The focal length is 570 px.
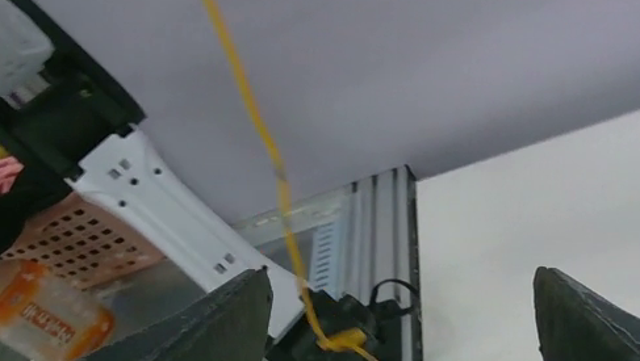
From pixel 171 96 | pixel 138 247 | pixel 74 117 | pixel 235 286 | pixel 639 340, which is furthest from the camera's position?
pixel 138 247

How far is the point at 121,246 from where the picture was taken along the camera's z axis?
2.739 ft

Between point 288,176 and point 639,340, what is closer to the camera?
point 639,340

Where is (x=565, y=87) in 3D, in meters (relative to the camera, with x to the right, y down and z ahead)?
(0.292, -0.112, 0.647)

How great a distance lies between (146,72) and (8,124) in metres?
0.28

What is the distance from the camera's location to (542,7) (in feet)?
1.93

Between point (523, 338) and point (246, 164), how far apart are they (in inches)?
17.19

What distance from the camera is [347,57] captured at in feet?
2.15

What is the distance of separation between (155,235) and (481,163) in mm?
403

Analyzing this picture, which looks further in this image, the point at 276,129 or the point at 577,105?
the point at 276,129

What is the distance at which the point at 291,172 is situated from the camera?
2.571ft

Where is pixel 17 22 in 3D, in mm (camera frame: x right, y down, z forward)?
(-180, -94, 378)

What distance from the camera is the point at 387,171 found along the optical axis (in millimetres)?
760

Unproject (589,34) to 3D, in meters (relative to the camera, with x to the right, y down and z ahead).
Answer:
(0.297, -0.162, 0.599)

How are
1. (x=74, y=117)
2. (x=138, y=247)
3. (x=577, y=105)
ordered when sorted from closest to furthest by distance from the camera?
(x=74, y=117)
(x=577, y=105)
(x=138, y=247)

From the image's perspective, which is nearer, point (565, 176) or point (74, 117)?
point (74, 117)

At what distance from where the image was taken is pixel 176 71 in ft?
2.28

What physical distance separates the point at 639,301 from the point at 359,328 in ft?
0.81

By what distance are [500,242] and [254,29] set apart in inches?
13.88

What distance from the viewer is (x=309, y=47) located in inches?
25.75

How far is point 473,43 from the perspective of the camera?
2.052ft

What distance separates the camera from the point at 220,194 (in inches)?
32.41

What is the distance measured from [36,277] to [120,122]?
36.9 cm
